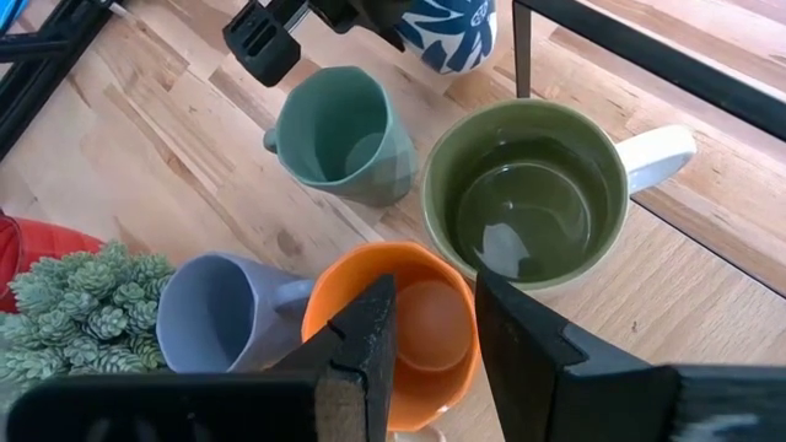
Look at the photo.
Counting pixel columns from the left edge, does the olive green mug @ column 529, row 195 sit in a lower-numbered column than the blue-grey mug @ column 220, row 316? Answer: no
To guide a person at the camera from the olive green mug @ column 529, row 195 to the blue-grey mug @ column 220, row 316, do I say go left or right? Answer: left
